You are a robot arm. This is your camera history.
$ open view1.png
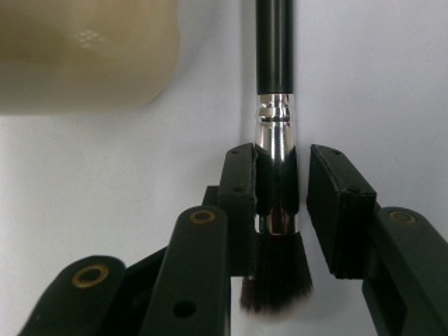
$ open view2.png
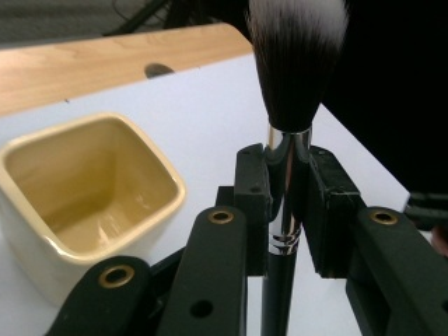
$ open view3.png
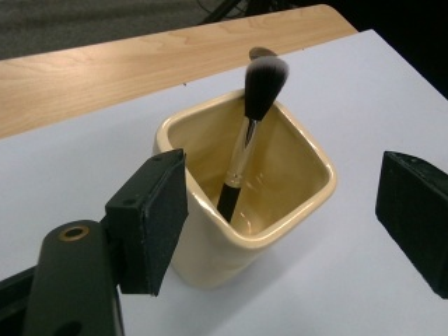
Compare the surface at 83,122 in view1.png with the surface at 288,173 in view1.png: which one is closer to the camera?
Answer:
The surface at 288,173 in view1.png is nearer.
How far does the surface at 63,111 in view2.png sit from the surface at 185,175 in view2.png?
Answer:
Looks like 139 mm.
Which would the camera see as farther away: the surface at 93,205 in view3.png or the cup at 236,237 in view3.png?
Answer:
the surface at 93,205 in view3.png
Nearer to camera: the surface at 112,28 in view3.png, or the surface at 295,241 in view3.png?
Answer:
The surface at 295,241 in view3.png, by the look of it.
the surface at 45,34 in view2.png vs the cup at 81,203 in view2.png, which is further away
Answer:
The surface at 45,34 in view2.png sits farther back.
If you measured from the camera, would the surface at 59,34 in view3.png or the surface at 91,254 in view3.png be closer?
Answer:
Looks like the surface at 91,254 in view3.png.
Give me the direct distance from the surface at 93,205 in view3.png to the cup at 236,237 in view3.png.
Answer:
roughly 149 mm
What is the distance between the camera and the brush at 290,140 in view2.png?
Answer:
Depth: 87 mm.
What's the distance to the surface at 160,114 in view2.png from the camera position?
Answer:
I'd estimate 381 mm.
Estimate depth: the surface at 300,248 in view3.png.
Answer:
267 mm or so.
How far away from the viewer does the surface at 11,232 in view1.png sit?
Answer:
Around 137 mm.
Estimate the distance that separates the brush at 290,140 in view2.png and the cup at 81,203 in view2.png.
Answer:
~224 mm
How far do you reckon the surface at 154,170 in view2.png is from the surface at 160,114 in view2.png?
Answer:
~186 mm
